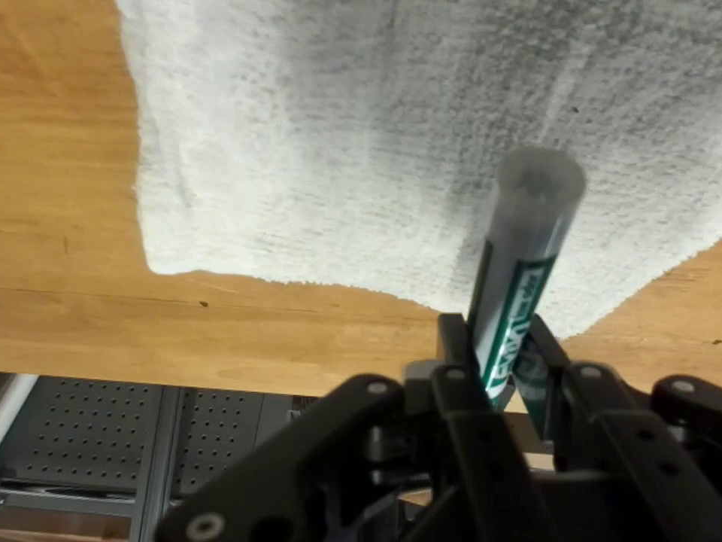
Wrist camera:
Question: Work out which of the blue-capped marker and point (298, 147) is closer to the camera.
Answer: not visible

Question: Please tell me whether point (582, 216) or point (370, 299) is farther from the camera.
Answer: point (370, 299)

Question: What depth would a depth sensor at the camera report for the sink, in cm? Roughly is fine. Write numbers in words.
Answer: sink not found

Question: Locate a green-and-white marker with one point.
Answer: (520, 278)

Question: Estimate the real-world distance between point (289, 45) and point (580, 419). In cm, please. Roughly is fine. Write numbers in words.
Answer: thirteen centimetres

